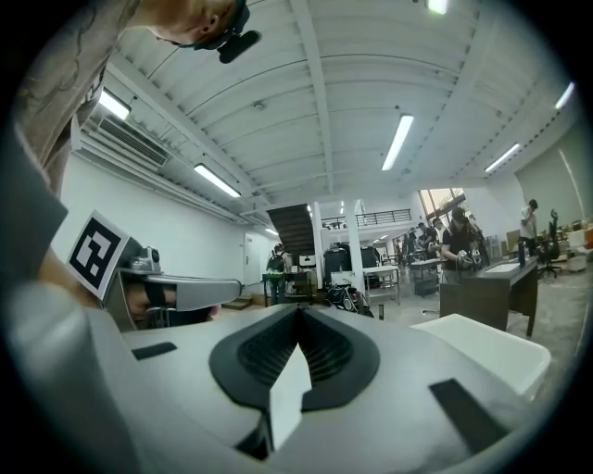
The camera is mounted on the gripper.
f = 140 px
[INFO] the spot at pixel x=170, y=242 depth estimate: 2.42 m.
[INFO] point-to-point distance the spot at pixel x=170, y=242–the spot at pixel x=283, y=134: 3.08 m.
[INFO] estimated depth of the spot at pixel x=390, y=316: 1.94 m.
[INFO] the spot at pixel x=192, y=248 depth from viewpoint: 2.94 m.
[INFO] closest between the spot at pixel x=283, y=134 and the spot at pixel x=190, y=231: The spot at pixel x=283, y=134.
